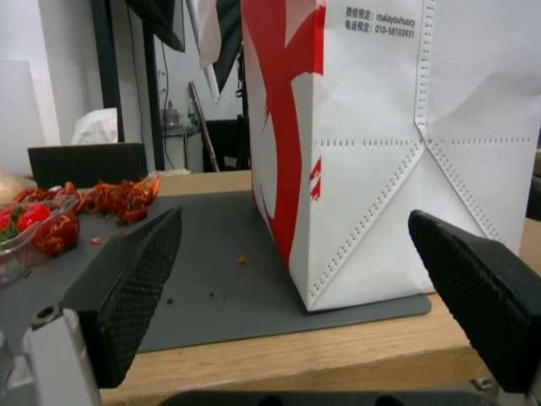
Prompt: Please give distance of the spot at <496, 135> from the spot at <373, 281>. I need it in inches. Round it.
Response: About 5 inches apart.

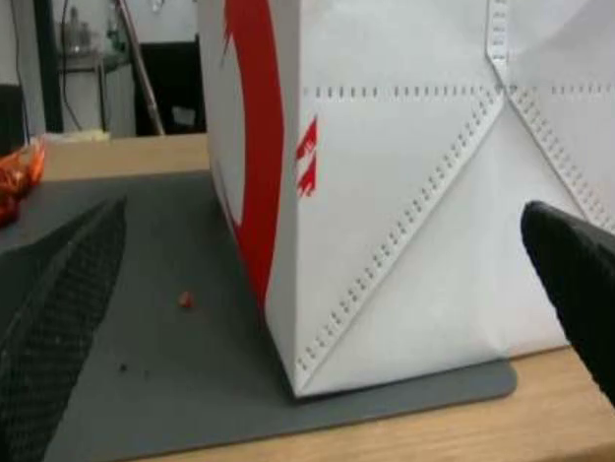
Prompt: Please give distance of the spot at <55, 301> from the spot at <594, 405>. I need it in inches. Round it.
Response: About 9 inches apart.

